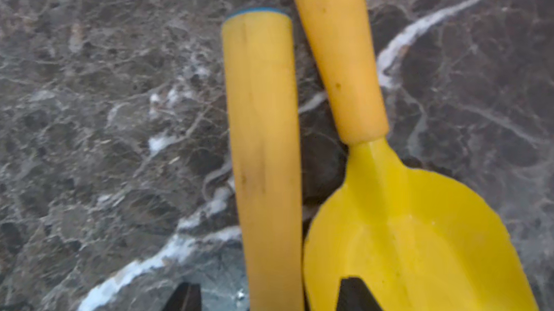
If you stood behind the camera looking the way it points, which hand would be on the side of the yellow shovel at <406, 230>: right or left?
Right
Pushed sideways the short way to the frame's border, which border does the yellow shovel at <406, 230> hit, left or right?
Right
